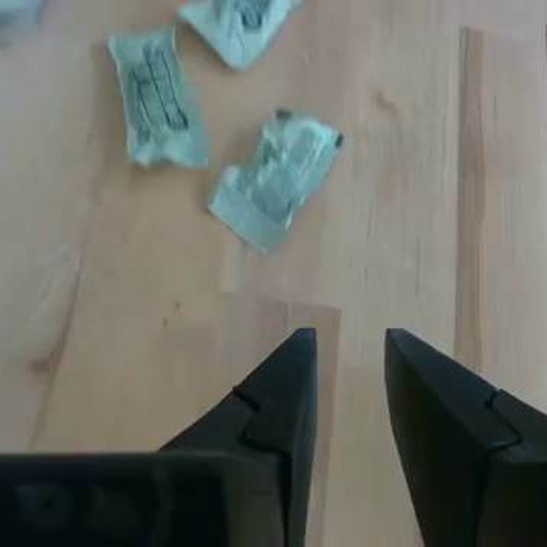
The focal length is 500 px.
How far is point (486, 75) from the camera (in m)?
0.21
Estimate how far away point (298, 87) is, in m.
0.19
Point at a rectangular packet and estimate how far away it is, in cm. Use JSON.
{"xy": [163, 119], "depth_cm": 16.7}
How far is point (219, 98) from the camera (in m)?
0.18
